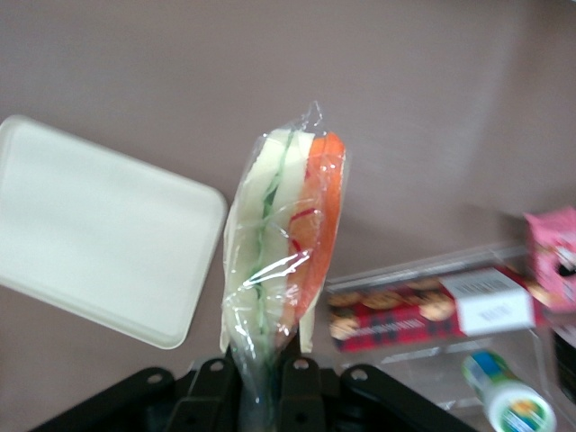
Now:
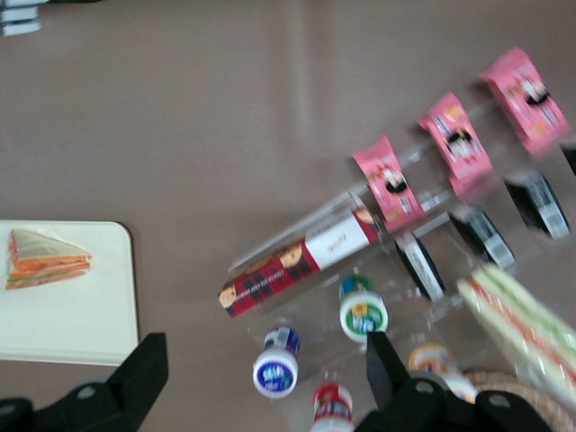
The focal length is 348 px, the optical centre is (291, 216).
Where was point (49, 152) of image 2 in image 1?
[166, 87]
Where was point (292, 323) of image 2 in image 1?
hidden
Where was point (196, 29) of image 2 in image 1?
[390, 13]
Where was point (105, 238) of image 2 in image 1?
[193, 202]
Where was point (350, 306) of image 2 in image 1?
[509, 399]
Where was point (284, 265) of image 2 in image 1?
[425, 316]
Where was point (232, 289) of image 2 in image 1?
[351, 321]
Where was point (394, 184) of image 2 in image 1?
[568, 267]
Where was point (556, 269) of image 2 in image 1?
out of view
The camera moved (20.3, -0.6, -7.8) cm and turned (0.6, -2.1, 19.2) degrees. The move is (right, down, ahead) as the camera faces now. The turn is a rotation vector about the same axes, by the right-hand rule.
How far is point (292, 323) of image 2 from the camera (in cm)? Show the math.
In image 1: hidden, so can't triangulate
Estimated depth: about 57.0 cm
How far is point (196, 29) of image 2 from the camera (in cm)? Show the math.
In image 1: (390, 13)
Lens distortion: small
Corrected for the turn = (390, 13) rotated by (-0.6, 2.1, -19.2) degrees = (331, -7)
Parallax in x = 331 - 196 = 135 px
Pixels from centre = 331 - 291 = 40 px
Depth = (focal length * move right - pixels from centre * move ahead) / parallax = (348 * 20.3 - 40 * (-7.8)) / 135 = (7064.4 - (-312)) / 135 = 7376.4 / 135 = 54.6 cm
